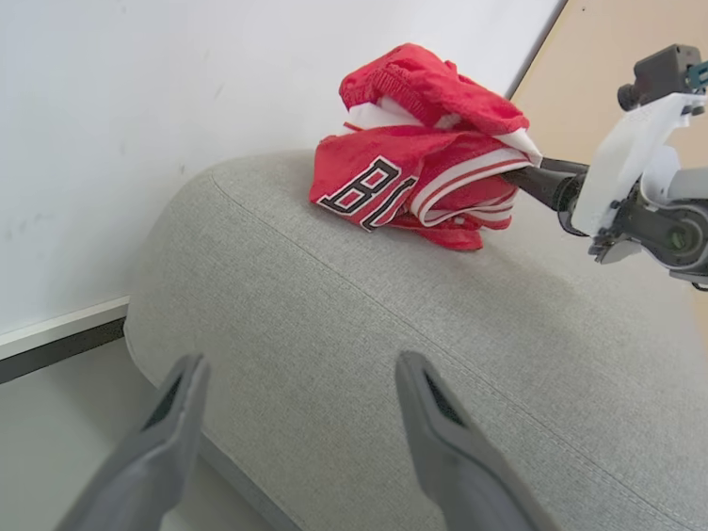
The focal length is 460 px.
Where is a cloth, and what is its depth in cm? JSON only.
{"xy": [429, 141], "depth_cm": 33.6}
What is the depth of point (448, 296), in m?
0.354
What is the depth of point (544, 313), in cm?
36.9
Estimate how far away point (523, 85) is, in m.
1.329
